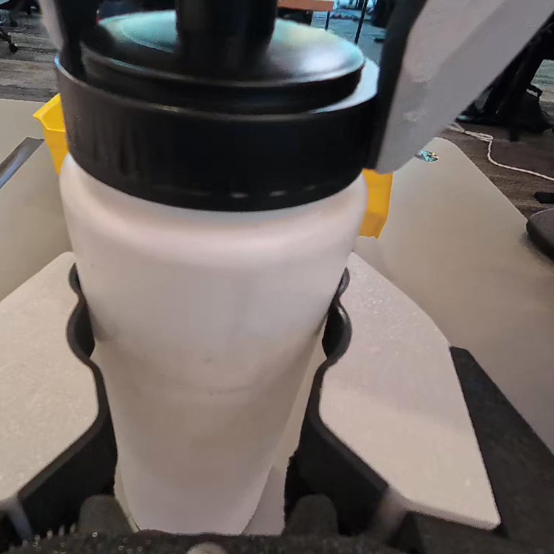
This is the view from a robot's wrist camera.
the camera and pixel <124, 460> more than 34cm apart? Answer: no
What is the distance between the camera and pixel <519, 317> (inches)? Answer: approximately 14.6in
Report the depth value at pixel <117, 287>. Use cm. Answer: approximately 8.2cm
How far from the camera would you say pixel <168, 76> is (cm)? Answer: approximately 6.1cm
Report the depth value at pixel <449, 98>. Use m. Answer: approximately 0.068m
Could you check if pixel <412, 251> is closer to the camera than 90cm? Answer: yes
